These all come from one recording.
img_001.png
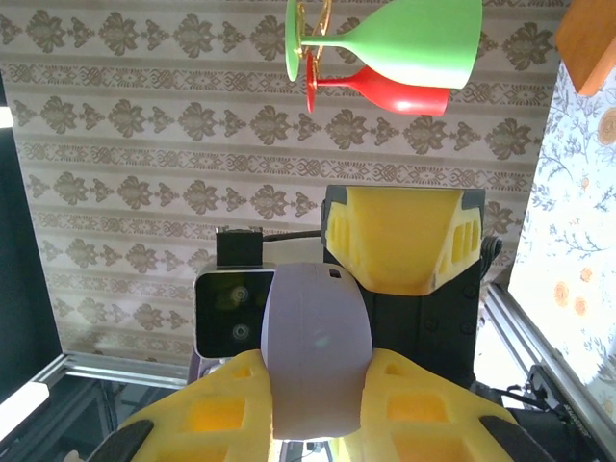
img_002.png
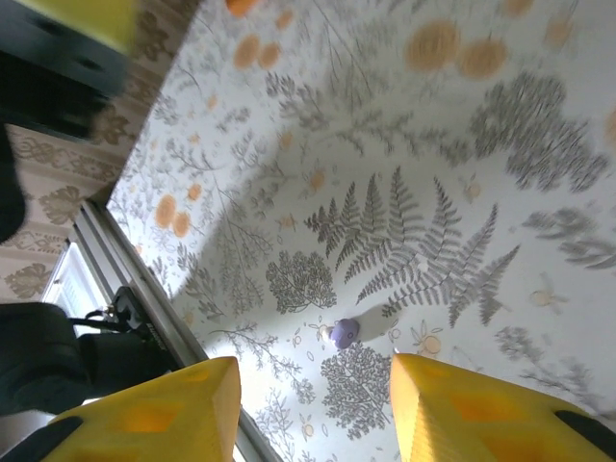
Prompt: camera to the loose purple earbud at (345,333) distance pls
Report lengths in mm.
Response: 255

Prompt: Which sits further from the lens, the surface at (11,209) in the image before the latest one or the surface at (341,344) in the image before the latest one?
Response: surface at (11,209) in the image before the latest one

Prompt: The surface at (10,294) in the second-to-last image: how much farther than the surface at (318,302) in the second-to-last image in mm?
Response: 2424

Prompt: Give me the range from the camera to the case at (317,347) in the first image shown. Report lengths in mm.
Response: 84

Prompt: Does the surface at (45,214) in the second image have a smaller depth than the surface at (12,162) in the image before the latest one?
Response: yes

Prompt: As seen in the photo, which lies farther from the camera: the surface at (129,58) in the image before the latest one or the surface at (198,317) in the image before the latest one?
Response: surface at (129,58) in the image before the latest one

